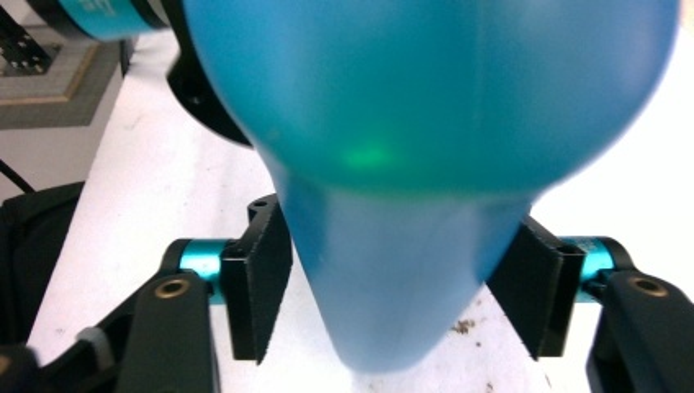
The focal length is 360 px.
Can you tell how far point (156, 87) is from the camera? 12.0 in
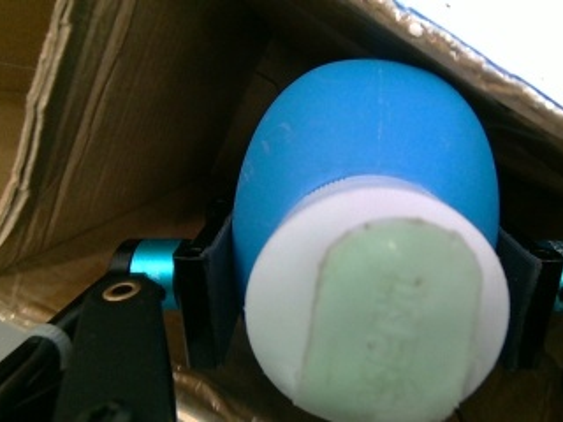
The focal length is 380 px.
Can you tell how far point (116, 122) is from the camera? 4.2 in
